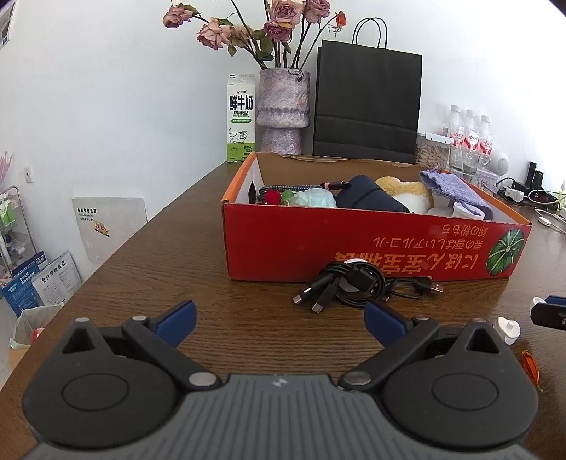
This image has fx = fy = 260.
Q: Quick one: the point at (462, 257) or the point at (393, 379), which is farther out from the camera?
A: The point at (462, 257), I'd say.
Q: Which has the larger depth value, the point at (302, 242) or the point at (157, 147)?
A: The point at (157, 147) is the farther one.
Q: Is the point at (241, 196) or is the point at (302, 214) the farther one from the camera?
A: It would be the point at (241, 196).
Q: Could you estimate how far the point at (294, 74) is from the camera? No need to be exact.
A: It's roughly 21 inches from the lens.
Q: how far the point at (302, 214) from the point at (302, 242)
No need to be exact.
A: They're about 1 inch apart.
